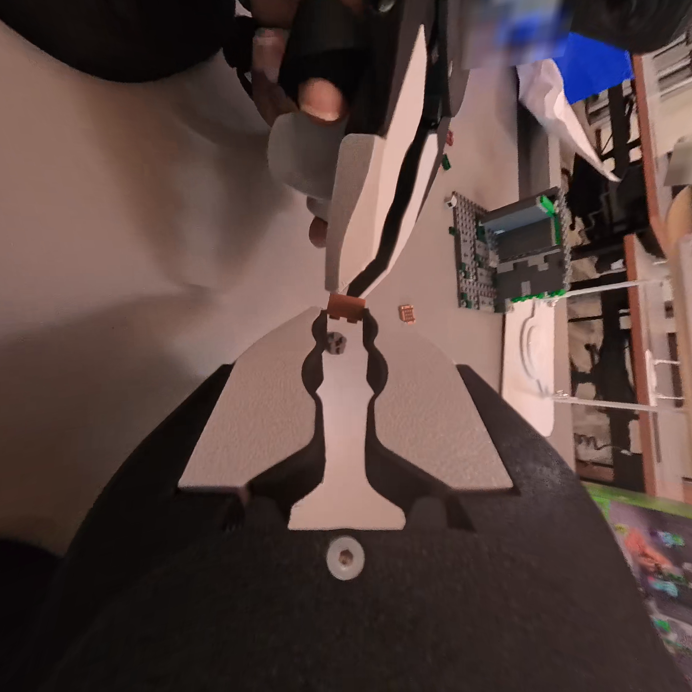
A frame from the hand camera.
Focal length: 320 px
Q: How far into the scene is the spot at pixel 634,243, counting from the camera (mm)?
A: around 1355 mm
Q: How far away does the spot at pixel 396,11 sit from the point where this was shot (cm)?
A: around 9 cm
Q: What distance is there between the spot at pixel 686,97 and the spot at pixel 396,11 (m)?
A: around 5.71 m
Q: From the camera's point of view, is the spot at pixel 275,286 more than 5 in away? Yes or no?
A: yes
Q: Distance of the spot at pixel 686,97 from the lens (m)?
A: around 3.46 m
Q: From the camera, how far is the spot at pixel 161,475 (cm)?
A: around 7 cm
